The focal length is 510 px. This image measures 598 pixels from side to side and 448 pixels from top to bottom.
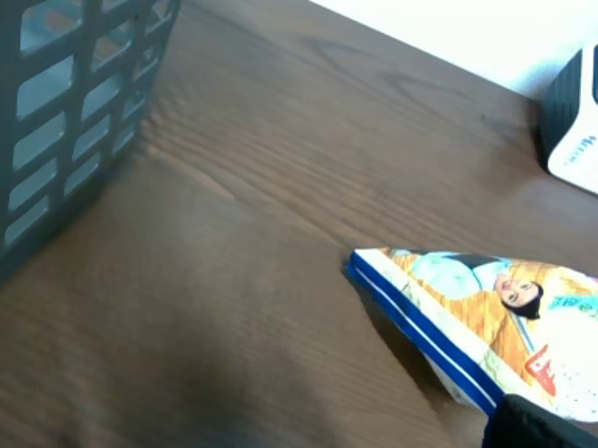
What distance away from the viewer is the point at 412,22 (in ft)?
1.853

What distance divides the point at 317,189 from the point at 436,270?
120mm

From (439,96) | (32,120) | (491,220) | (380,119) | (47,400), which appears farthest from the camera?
(439,96)

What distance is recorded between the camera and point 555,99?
53.1 cm

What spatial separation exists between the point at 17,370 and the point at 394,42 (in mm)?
500

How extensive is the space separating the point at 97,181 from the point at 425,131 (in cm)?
30.1

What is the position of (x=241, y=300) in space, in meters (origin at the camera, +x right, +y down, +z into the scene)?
(-0.031, 0.041, 0.267)

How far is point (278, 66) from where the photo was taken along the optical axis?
448 millimetres

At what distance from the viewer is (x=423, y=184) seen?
40.6 centimetres

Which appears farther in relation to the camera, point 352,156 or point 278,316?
point 352,156

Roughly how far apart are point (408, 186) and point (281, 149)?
3.98 inches

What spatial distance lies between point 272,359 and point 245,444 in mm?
45

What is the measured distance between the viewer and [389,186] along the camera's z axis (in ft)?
1.271

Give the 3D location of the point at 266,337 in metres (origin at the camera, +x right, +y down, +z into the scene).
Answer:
(-0.017, 0.059, 0.259)

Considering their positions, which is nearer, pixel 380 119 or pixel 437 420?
pixel 437 420

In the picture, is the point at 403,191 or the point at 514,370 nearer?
the point at 514,370

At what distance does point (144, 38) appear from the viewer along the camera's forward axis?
203 mm

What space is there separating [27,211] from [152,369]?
0.291ft

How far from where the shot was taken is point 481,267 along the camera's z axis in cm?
24.6

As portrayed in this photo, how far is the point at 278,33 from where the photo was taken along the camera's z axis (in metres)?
0.489

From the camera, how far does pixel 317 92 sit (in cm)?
44.1

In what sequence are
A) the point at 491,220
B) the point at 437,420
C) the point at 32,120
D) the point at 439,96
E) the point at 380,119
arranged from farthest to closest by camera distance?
the point at 439,96 > the point at 380,119 > the point at 491,220 > the point at 437,420 > the point at 32,120

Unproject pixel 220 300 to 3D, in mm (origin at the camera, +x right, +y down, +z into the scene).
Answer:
(-41, 40, 262)
